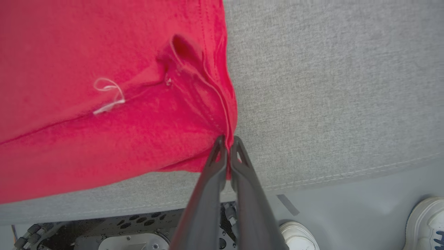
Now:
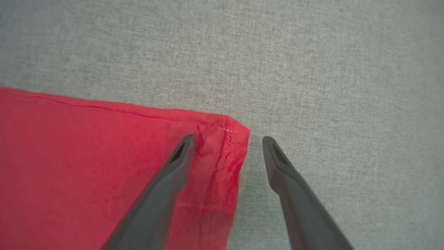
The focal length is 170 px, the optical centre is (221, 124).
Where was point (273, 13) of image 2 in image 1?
out of view
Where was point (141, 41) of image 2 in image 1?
out of view
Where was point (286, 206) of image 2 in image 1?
on the gripper
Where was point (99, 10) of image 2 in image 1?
out of view
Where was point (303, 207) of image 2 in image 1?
on the gripper
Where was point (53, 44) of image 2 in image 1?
out of view
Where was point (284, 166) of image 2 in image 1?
on the gripper
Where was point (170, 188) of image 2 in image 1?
on the gripper
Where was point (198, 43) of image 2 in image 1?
out of view
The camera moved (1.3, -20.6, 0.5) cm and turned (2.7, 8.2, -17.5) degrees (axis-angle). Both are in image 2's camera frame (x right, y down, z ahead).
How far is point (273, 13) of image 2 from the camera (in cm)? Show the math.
Match in image 1: out of view, so can't triangulate
Depth: about 12.8 cm
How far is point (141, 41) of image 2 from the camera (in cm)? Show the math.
Match in image 1: out of view, so can't triangulate
Depth: about 11.4 cm
